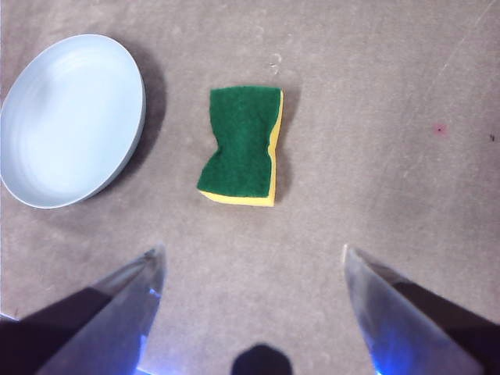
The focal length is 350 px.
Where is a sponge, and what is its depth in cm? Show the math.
Position in the image: (240, 140)
Edges: (235, 203), (245, 86)
Size in pixels = sqrt((245 - 235)^2 + (203 - 86)^2) = 117 px
Actual size ≈ 10.4 cm
Depth = focal length * actual size / size in pixels = 350 * 10.4 / 117 = 31.1 cm
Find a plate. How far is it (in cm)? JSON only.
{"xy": [71, 116], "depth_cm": 40.8}
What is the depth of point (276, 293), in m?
0.301
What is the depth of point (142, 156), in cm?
37.4
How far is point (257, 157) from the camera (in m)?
0.299
